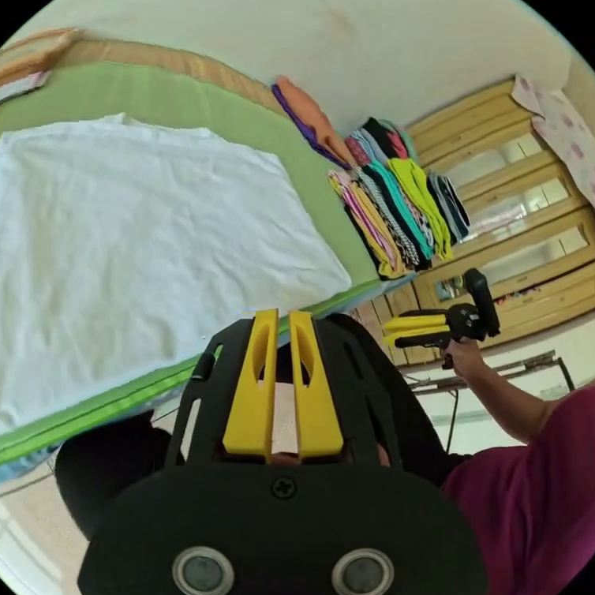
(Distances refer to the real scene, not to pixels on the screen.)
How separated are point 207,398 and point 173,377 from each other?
0.22 m

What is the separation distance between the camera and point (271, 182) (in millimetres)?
547

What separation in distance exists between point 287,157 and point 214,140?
12.90 inches

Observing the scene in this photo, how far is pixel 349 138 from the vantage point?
148.3 centimetres

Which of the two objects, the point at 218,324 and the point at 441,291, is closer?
the point at 218,324

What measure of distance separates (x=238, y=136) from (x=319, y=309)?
0.56 meters

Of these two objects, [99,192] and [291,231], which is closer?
[99,192]

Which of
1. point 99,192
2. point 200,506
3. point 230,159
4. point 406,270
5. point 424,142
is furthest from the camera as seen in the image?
point 424,142

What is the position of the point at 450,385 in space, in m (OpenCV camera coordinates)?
(1.083, 0.581, 1.258)

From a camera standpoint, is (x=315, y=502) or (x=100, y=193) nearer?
(x=315, y=502)

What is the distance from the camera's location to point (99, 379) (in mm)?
171

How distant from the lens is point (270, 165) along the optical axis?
0.58m

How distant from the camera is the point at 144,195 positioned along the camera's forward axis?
0.928 feet

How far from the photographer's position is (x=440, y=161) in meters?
1.56

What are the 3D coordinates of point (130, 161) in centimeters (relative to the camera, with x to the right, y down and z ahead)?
(-28.3, -24.7, 27.8)

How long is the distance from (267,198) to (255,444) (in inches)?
21.38

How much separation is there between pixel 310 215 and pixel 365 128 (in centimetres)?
141.1

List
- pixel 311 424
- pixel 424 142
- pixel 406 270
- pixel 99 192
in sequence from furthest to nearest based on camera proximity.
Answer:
pixel 424 142
pixel 406 270
pixel 99 192
pixel 311 424

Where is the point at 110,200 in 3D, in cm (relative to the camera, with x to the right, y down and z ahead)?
(-27.0, -15.2, 23.8)

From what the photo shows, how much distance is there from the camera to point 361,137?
144.0cm

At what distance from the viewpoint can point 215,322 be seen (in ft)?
1.02

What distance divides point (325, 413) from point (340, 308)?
0.55 m

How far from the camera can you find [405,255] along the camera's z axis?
805 millimetres
